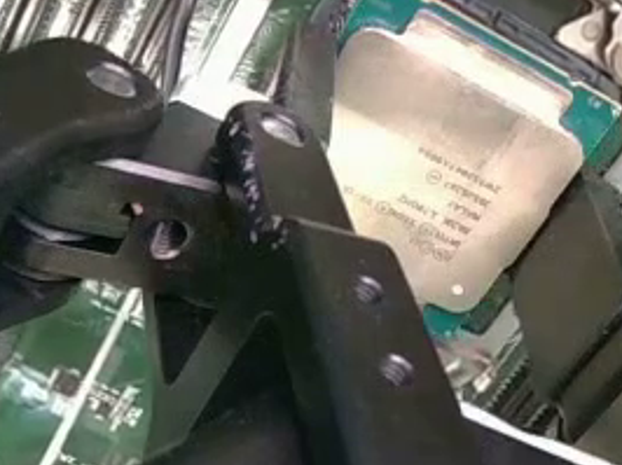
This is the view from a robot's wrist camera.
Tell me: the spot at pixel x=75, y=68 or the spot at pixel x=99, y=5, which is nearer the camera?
The spot at pixel x=75, y=68
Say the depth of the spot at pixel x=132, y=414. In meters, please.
0.198 m
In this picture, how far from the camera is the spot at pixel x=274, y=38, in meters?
0.158 m
